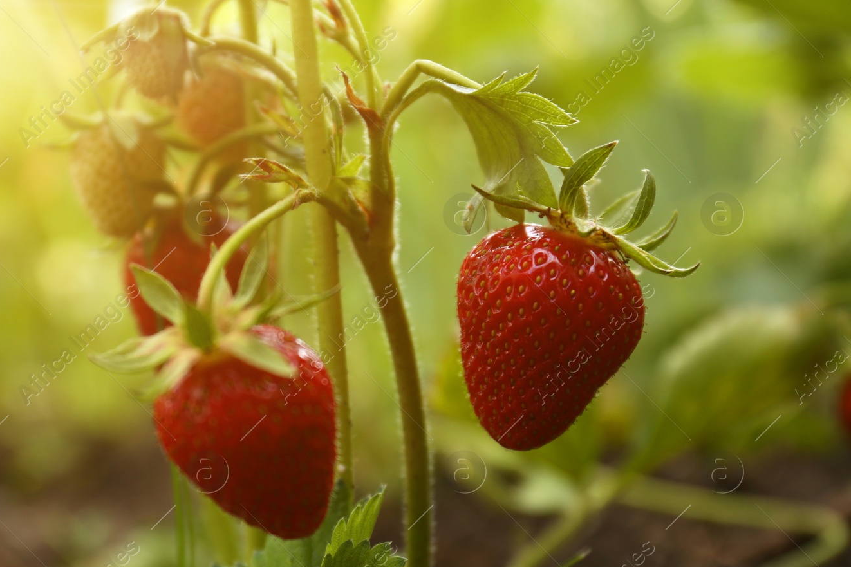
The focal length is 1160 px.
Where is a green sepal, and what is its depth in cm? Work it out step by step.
Location: (140, 353)
Endpoints: (94, 362), (177, 342)
Apparent size = √((177 − 94)² + (362 − 342)²) = 85 px
Physical size ≈ 1.3 cm
Distance = focal length × physical size ÷ apparent size = 1160 × 1.3 ÷ 85 = 17.7 cm
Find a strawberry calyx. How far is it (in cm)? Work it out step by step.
Location: (212, 315)
Endpoints: (111, 371), (313, 197)
Apparent size = √((313 − 111)² + (371 − 197)²) = 267 px
Physical size ≈ 4.0 cm
Distance = focal length × physical size ÷ apparent size = 1160 × 4.0 ÷ 267 = 17.4 cm
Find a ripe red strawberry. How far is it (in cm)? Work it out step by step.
Location: (553, 306)
Endpoints: (498, 442), (615, 142)
Apparent size = √((615 − 498)² + (442 − 142)²) = 322 px
Physical size ≈ 5.3 cm
Distance = focal length × physical size ÷ apparent size = 1160 × 5.3 ÷ 322 = 19.1 cm
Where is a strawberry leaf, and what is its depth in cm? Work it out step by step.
Location: (511, 136)
Endpoints: (439, 80), (557, 204)
Apparent size = √((557 − 439)² + (204 − 80)²) = 171 px
Physical size ≈ 2.7 cm
Distance = focal length × physical size ÷ apparent size = 1160 × 2.7 ÷ 171 = 18.3 cm
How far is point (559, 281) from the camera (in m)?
0.189
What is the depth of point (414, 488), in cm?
21.0
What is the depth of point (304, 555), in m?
0.205
